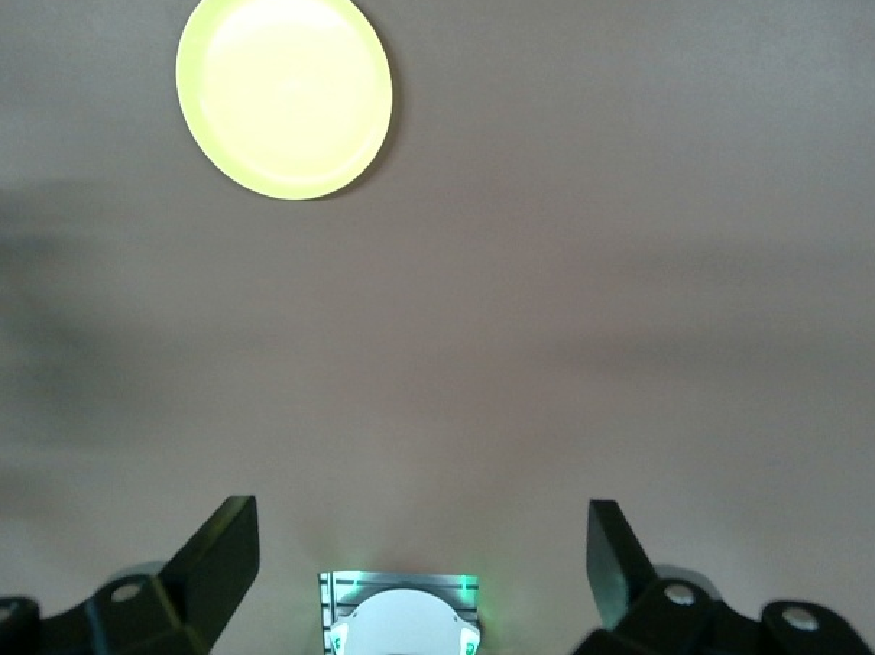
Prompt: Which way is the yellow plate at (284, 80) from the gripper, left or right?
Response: Left.

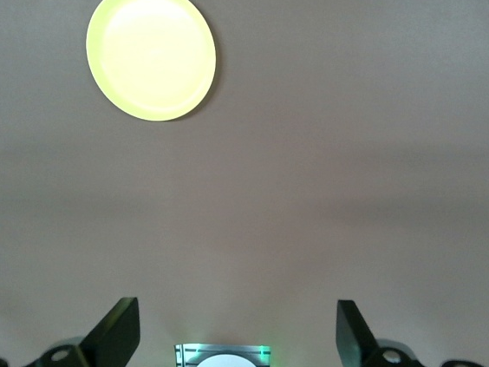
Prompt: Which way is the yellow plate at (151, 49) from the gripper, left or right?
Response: Left.

